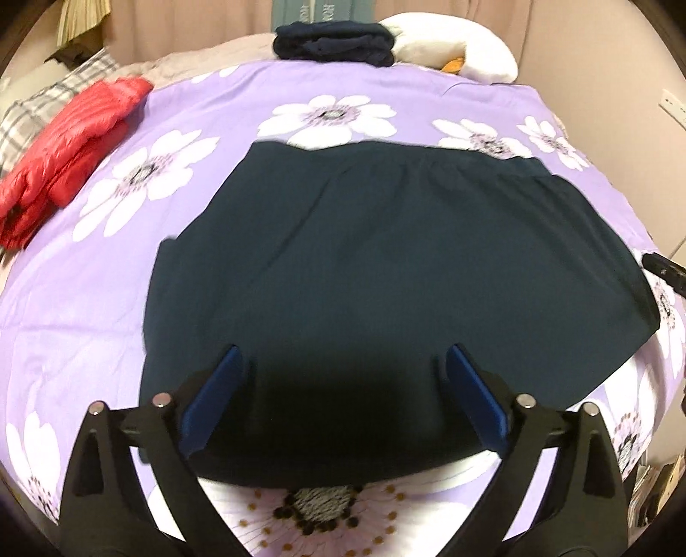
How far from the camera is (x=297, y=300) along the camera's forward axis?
16.0 centimetres

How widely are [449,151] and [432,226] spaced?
0.168m

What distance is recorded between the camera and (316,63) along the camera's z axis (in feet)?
1.604

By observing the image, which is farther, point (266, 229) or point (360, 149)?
point (360, 149)

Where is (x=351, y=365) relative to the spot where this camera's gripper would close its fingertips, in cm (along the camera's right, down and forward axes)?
(0.5, 1.5, 0.5)

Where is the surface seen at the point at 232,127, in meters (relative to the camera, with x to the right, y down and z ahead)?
(-0.191, -0.251, 0.379)

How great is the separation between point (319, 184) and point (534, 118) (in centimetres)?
77.6

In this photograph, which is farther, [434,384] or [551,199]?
[551,199]

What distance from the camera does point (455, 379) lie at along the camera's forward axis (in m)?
0.102

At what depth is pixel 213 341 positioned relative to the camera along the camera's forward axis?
0.453 ft

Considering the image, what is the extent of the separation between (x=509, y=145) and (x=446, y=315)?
466mm

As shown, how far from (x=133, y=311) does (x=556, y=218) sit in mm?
447

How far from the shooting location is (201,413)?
0.232ft

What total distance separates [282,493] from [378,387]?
0.086m

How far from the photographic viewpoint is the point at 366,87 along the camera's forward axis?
50.5 centimetres

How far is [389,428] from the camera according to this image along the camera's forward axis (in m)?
0.113

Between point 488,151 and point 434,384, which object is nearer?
point 434,384

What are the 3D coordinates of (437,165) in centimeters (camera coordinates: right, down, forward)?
(10.5, -12.0, 26.4)

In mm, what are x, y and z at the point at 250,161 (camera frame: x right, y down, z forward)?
(-101, -122, 259)

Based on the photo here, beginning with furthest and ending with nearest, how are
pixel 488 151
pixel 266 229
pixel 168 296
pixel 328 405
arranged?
1. pixel 488 151
2. pixel 266 229
3. pixel 168 296
4. pixel 328 405

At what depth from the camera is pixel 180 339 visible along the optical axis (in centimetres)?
13.6

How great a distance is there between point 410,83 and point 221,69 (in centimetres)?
47.5

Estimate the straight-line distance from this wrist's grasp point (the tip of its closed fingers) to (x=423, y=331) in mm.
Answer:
52

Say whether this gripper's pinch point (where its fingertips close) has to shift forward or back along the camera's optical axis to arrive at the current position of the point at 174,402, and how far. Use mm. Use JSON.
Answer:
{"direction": "back", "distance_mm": 65}

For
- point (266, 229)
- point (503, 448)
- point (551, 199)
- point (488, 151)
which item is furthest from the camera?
point (488, 151)

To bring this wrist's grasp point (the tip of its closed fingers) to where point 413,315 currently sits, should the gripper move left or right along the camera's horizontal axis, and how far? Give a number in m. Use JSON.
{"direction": "right", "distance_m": 0.043}

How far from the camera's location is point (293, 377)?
5.11 inches
